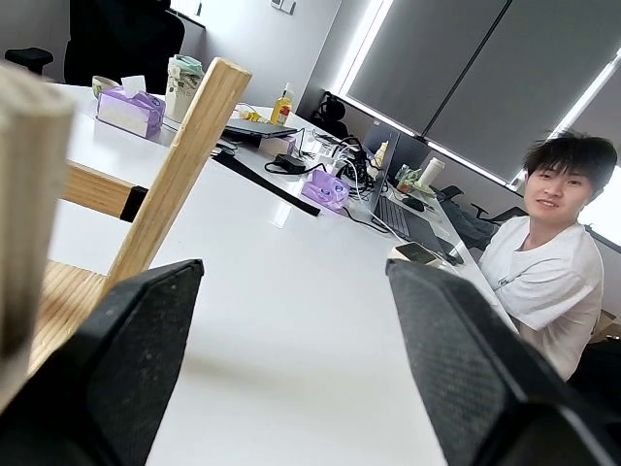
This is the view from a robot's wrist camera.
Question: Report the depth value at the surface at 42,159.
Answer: 5.6cm.

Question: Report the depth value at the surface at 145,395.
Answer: 6.7cm.

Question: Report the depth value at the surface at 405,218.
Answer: 86.8cm.

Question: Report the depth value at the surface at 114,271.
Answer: 17.5cm.

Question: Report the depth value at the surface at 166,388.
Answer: 7.6cm.

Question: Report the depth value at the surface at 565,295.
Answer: 74.7cm.

